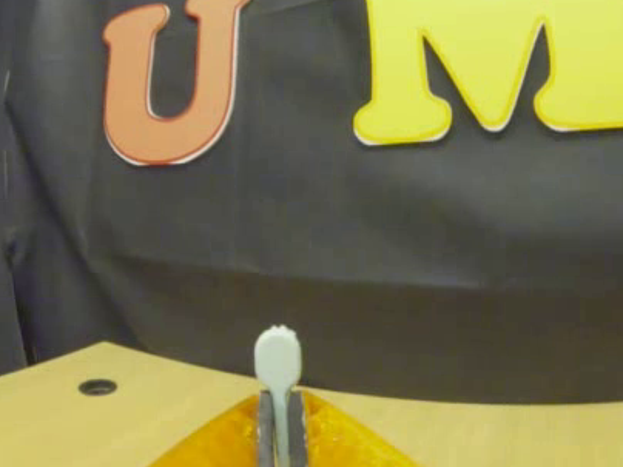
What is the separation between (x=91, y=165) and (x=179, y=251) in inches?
11.14

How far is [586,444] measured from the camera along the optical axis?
404 millimetres

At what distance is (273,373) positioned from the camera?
0.147 metres

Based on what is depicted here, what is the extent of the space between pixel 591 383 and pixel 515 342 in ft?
0.355

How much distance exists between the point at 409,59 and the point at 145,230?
1.551ft

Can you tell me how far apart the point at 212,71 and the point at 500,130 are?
41.0cm

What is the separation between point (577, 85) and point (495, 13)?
0.126 m

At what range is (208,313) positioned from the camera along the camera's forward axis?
671 millimetres

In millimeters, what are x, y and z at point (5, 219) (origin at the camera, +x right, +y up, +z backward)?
(-640, 15, -900)

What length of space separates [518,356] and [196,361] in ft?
1.465

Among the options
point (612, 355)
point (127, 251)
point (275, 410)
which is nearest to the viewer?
point (275, 410)

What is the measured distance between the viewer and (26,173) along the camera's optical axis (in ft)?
2.871

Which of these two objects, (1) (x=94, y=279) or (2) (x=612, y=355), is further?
(1) (x=94, y=279)

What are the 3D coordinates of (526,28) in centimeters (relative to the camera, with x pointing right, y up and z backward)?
(22.7, 23.2, -43.7)

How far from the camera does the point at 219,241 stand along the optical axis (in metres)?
0.653

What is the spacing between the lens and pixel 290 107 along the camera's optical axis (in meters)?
0.601

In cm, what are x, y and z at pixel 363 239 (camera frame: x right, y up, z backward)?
(5.8, -0.9, -55.4)

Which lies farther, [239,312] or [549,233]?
[239,312]

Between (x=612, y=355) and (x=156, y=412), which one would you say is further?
(x=156, y=412)

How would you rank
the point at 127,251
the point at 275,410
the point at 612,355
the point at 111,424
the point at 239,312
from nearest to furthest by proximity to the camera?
the point at 275,410, the point at 612,355, the point at 111,424, the point at 239,312, the point at 127,251

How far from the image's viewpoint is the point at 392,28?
0.519m

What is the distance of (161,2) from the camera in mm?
706

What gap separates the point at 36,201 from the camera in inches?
34.20
